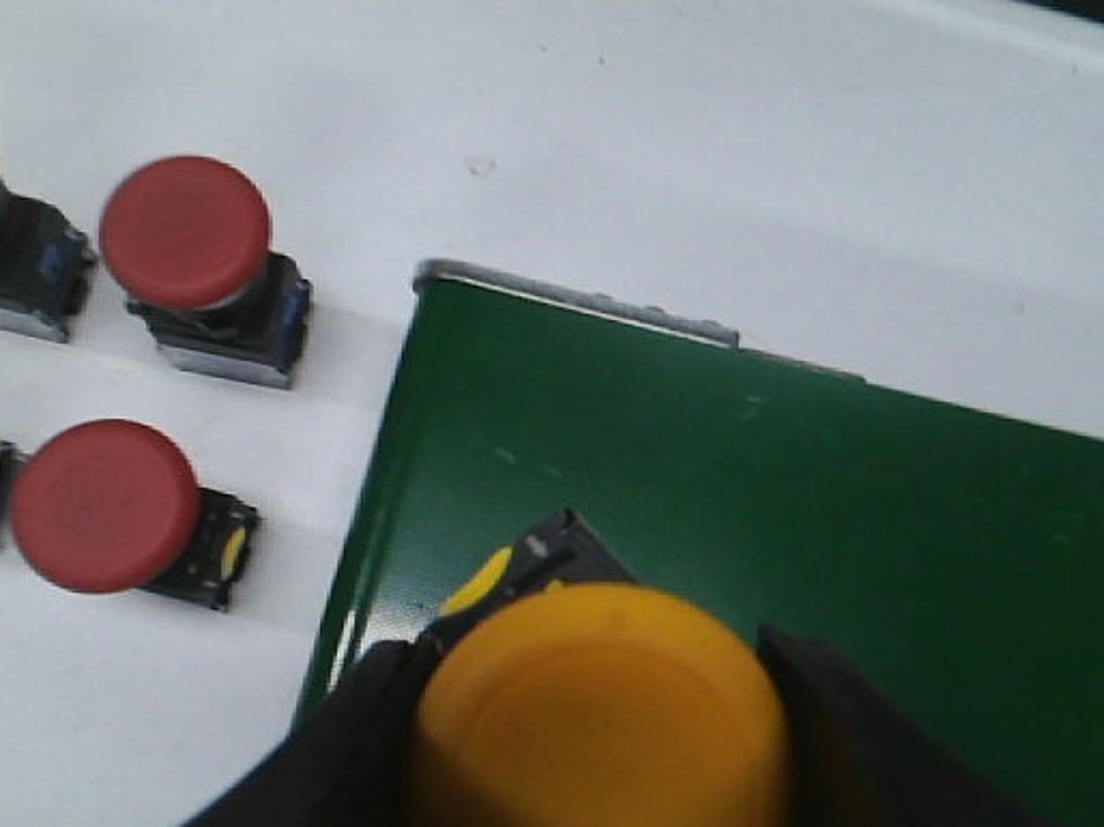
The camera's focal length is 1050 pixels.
1. Estimate the width of the red button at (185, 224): is it below 90 mm?
Yes
2. Horizontal centring check: should the red button move left or right, with the camera held still?
Right
